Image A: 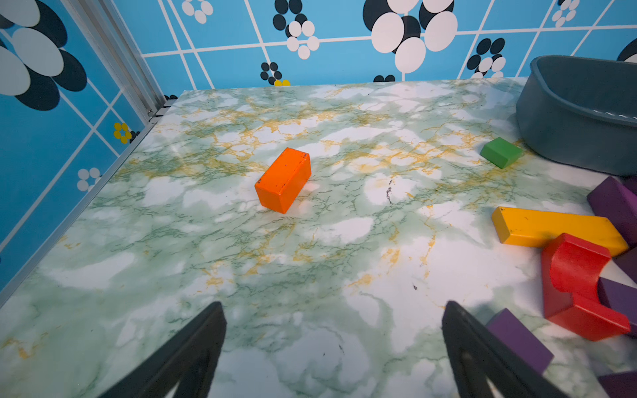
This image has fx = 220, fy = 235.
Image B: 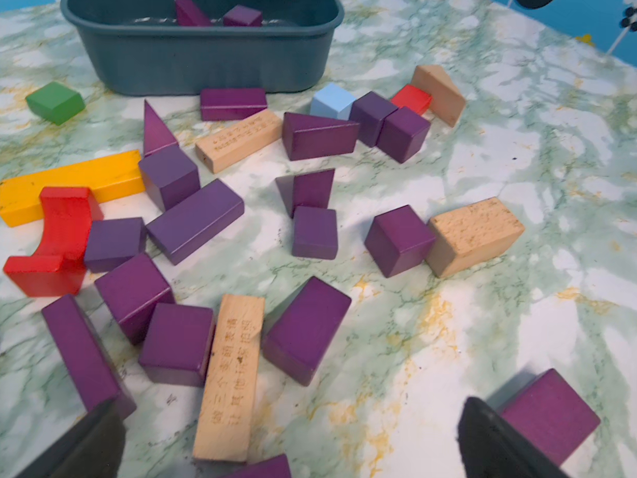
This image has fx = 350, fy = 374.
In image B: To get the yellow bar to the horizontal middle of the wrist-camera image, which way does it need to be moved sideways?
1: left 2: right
2: right

